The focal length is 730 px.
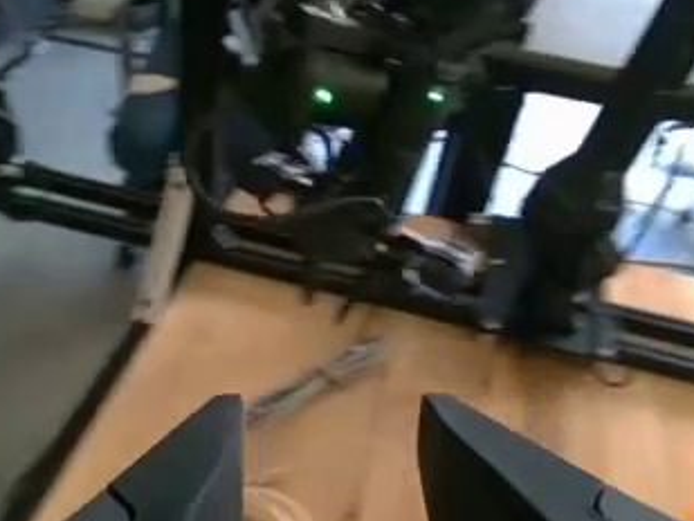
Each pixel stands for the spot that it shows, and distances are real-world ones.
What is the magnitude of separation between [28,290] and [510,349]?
65.32 inches

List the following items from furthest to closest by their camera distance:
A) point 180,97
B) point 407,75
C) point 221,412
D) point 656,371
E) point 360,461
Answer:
point 656,371 > point 180,97 > point 360,461 > point 407,75 > point 221,412

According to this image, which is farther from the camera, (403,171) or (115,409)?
(115,409)

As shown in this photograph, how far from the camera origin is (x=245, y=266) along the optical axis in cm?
76.9

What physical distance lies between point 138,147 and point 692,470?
128.6 cm

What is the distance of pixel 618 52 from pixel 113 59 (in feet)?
9.63

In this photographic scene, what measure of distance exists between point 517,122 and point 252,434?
25.83 inches

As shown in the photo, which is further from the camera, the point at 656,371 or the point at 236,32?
the point at 656,371

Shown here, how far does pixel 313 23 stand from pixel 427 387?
0.36 m

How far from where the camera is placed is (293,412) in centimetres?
62.3

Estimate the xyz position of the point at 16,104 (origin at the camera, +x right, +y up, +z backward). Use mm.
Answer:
(-1407, 667, -2994)

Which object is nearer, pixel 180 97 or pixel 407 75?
pixel 407 75

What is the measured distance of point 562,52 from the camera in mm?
981

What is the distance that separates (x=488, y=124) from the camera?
106.8 centimetres

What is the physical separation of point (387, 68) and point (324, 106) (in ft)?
0.16

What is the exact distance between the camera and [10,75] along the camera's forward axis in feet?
10.49

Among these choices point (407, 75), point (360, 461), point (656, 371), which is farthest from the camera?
point (656, 371)

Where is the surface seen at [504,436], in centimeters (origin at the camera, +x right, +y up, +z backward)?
(1.9, -2.2, -9.0)

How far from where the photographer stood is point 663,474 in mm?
635

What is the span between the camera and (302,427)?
2.003 feet

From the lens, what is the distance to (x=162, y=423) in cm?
59.1

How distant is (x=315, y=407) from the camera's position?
2.073ft

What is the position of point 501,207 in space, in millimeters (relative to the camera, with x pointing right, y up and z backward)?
(231, 78, -1133)
